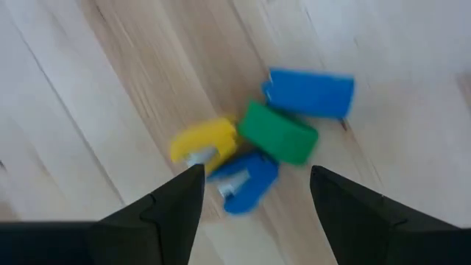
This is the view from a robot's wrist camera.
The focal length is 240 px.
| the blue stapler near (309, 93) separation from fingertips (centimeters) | 4.2 |
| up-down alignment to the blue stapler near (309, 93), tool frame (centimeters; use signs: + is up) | 3.6 |
